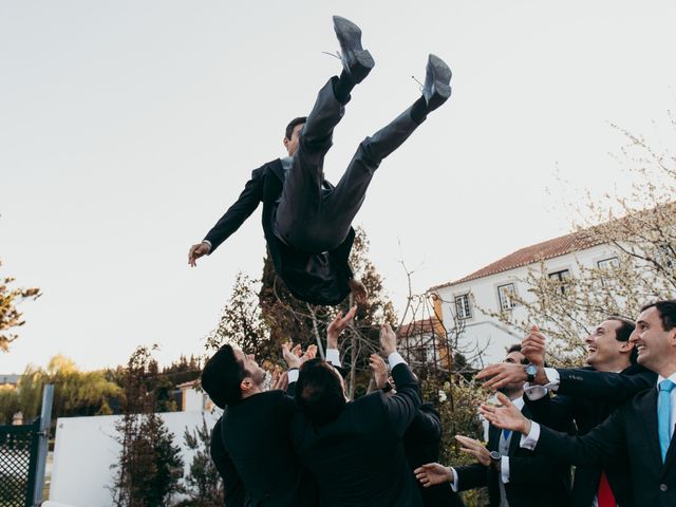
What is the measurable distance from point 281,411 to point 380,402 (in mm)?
596

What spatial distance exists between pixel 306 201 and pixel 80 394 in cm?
3084

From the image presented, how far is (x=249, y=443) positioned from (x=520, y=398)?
2.10 metres

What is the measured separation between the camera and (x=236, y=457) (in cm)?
291

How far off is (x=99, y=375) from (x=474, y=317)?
71.4ft

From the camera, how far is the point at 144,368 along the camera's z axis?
14031mm

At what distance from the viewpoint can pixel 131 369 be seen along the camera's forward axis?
13.8 meters

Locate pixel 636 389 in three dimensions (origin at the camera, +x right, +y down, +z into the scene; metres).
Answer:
(1.64, 0.75, 2.91)

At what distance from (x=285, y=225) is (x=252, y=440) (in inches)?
54.5

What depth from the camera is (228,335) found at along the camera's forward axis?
1389 cm

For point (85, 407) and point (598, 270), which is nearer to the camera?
point (598, 270)

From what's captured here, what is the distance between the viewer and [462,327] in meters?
9.79

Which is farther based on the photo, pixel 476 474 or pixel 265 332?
pixel 265 332

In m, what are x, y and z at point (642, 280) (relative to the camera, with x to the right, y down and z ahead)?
(5.27, 0.47, 9.15)

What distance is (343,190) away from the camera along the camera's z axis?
3426 millimetres

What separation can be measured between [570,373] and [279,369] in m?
9.35

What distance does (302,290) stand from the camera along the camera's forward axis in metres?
3.96

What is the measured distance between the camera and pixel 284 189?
3.48 m

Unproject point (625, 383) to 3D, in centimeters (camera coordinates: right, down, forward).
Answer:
(158, 72, 290)

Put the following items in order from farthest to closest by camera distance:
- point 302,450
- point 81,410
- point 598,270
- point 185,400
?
point 81,410 > point 185,400 > point 598,270 > point 302,450

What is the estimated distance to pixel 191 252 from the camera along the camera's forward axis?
137 inches

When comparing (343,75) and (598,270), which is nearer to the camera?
(343,75)

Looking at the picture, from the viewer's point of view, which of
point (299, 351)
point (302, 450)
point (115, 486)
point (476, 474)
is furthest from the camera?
point (115, 486)
